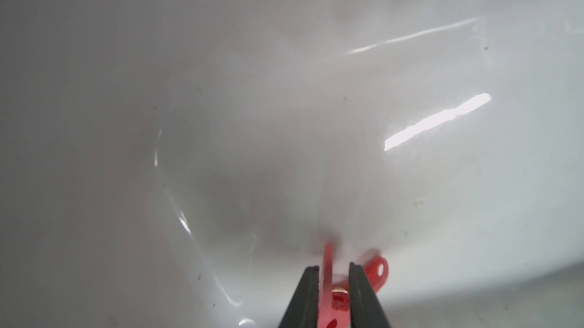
Pointing the fingers straight at the red peg at (335,308) calls for a shift of 1 centimetre right and 2 centimetres down.
In this image, the depth of the red peg at (335,308) is roughly 10 centimetres.
